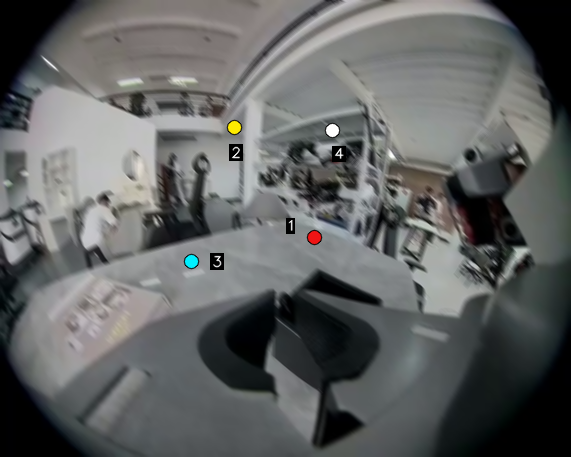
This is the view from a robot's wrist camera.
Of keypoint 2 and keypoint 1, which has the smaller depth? Keypoint 1.
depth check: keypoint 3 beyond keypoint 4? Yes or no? No.
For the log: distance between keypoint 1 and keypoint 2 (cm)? 461.3 cm.
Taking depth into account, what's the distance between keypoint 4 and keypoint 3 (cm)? 181.8 cm.
